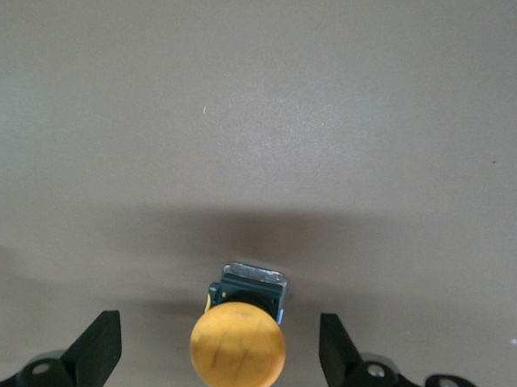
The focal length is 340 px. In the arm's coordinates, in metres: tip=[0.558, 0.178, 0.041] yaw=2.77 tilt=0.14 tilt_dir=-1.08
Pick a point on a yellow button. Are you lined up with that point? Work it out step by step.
Yellow button: at (237, 351)
Going straight down, the gripper lands at: (223, 321)
Gap right in the picture ≈ 0.010 m
Gap up in the picture ≈ -0.001 m
Picture right, in the arm's axes = (cos(yaw), sin(yaw)) = (cos(2.77), sin(2.77)) = (-0.932, 0.363)
Picture up, in the arm's axes = (-sin(yaw), cos(yaw)) = (-0.363, -0.932)
Move = gap right × picture right + gap up × picture up = 0.010 × (-0.932, 0.363) + (-0.001) × (-0.363, -0.932) = (-0.009, 0.005) m
New position = tip + move = (0.558, 0.178) + (-0.009, 0.005) = (0.549, 0.183) m
Length of the move = √((-0.009)² + 0.005²) = 0.010 m
Lined up (within 0.02 m)? 0.010 < 0.02, so yes
